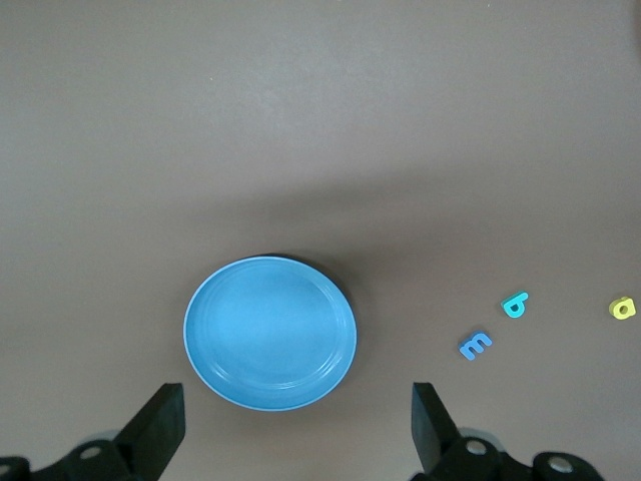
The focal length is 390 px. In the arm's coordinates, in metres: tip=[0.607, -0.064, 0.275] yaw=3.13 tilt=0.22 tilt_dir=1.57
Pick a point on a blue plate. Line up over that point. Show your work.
Blue plate: at (270, 333)
Going straight down, the gripper lands at: (313, 224)
Gap right in the picture ≈ -0.055 m
Gap up in the picture ≈ -0.130 m
Picture right, in the arm's axes = (cos(yaw), sin(yaw)) = (cos(3.13), sin(3.13)) = (-1.000, 0.012)
Picture up, in the arm's axes = (-sin(yaw), cos(yaw)) = (-0.012, -1.000)
Move = gap right × picture right + gap up × picture up = -0.055 × (-1.000, 0.012) + (-0.130) × (-0.012, -1.000) = (0.057, 0.129) m
New position = tip + move = (0.607, -0.064) + (0.057, 0.129) = (0.664, 0.065) m
Distance to move = √(0.057² + 0.129²) = 0.141 m
Lined up to begin with (within 0.02 m)? 0.141 ≥ 0.02, so no
